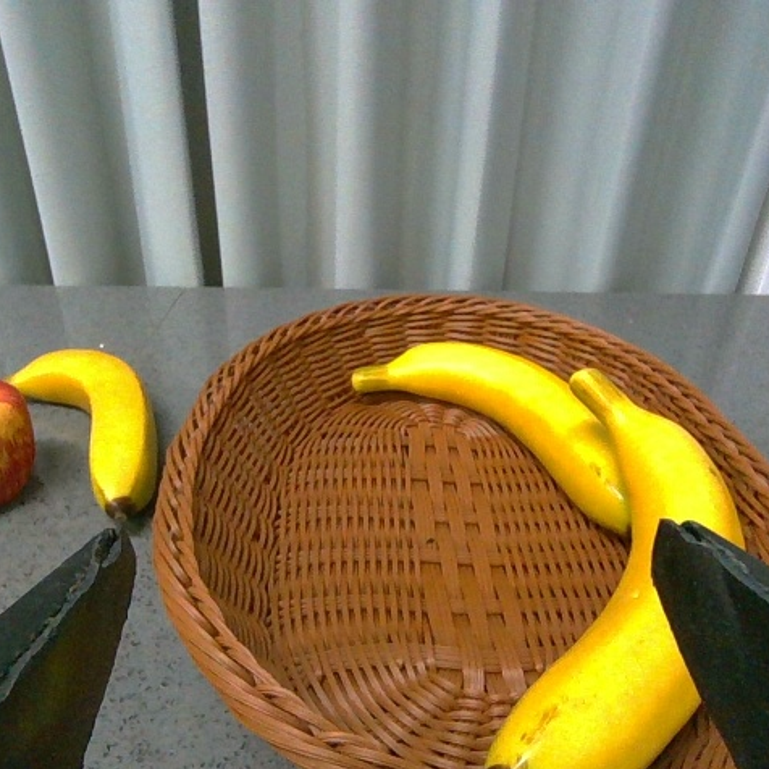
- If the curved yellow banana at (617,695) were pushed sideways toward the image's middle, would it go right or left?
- left
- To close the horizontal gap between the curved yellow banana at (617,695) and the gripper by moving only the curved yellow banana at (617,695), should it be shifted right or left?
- left
